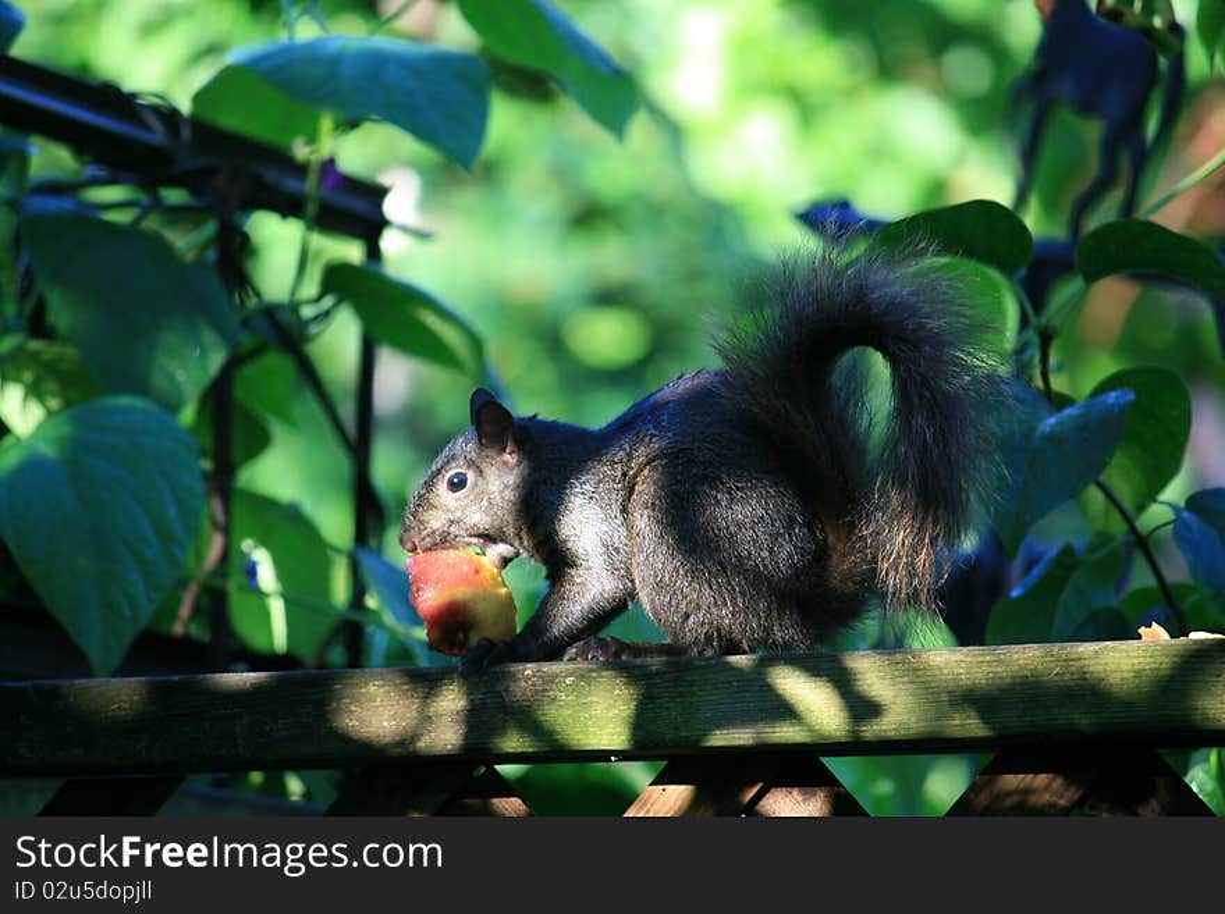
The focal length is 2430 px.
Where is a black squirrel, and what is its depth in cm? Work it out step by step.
Pixel: (738, 477)
Edges: (408, 548), (1001, 377)
Apparent size = √((1001 − 408)² + (548 − 377)²) = 617 px
Physical size ≈ 23.5 cm
Depth = focal length × physical size / apparent size = 2430 × 23.5 / 617 = 92.6 cm
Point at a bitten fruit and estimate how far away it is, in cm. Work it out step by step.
Pixel: (460, 598)
Edges: (411, 555), (508, 640)
Apparent size = √((508 − 411)² + (640 − 555)²) = 129 px
Physical size ≈ 5.1 cm
Depth = focal length × physical size / apparent size = 2430 × 5.1 / 129 = 96.1 cm
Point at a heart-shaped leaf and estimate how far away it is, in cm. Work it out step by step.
Pixel: (366, 88)
Edges: (219, 74), (486, 99)
Apparent size = √((486 − 219)² + (99 − 74)²) = 268 px
Physical size ≈ 11.2 cm
Depth = focal length × physical size / apparent size = 2430 × 11.2 / 268 = 101.6 cm
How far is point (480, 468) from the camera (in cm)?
103.3
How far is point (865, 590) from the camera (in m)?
0.923
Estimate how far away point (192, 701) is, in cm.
83.3
